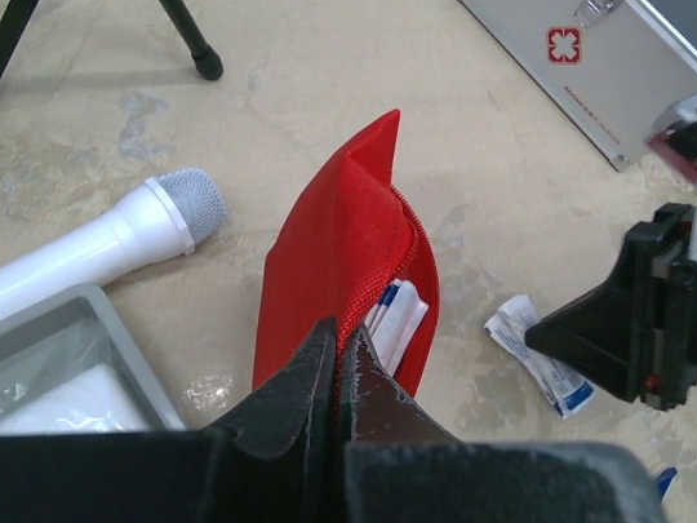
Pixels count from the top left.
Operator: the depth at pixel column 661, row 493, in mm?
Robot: It's roughly 351 millimetres from the lens.
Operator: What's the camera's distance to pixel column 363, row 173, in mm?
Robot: Somewhere near 169 millimetres.
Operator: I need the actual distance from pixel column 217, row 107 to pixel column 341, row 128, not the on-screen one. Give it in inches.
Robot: About 4 inches.
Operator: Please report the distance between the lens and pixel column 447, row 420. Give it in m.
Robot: Somewhere near 0.33 metres.
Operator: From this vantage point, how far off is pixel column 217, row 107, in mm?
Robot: Close to 367 millimetres.
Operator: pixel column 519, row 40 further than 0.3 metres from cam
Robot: yep
